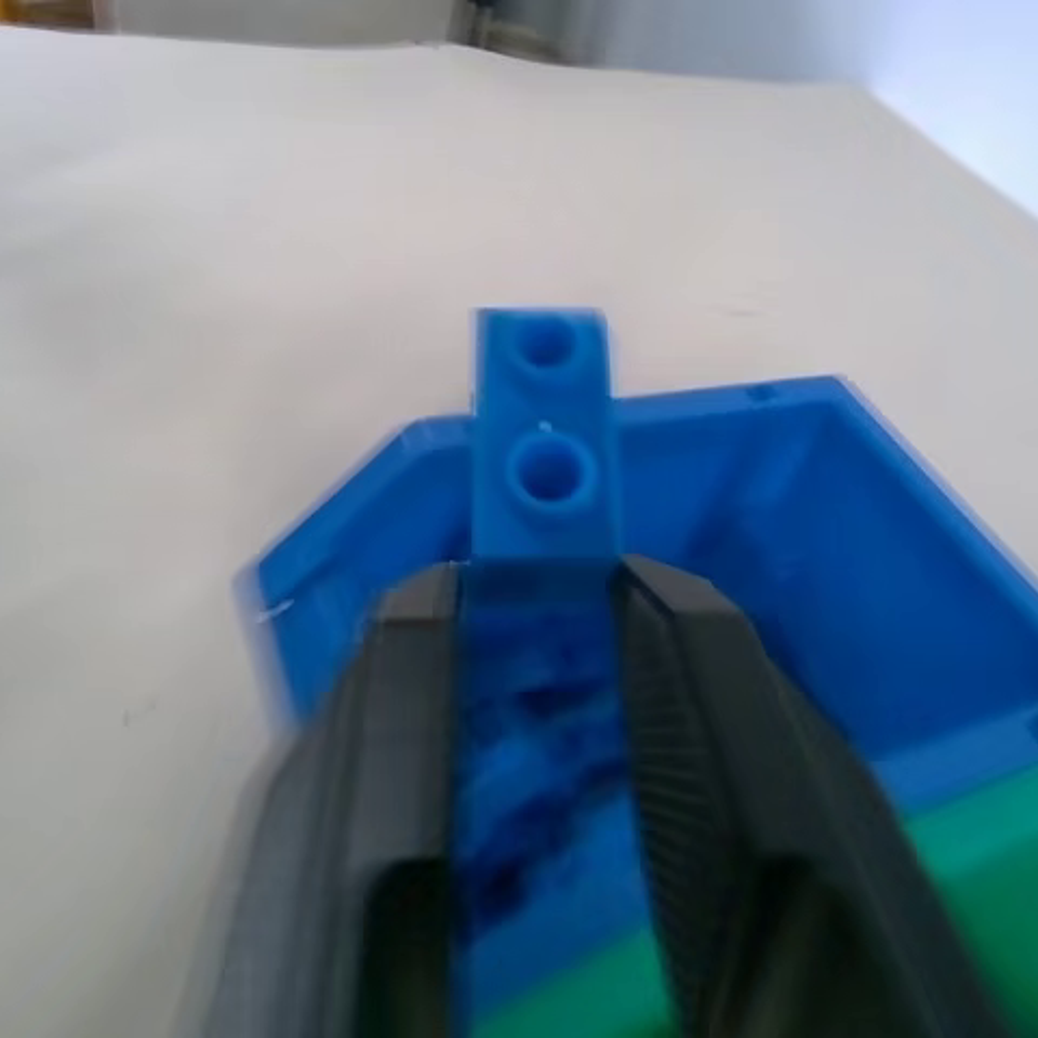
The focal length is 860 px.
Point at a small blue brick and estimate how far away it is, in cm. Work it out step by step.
Position in the image: (548, 496)
Opposite edges: (474, 440), (615, 440)
Size in pixels = 615 − 474 = 141 px
Physical size ≈ 1.6 cm
Depth = focal length × physical size / size in pixels = 860 × 1.6 / 141 = 9.8 cm
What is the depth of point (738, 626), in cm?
7.6
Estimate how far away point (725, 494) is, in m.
0.251
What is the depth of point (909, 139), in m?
0.703
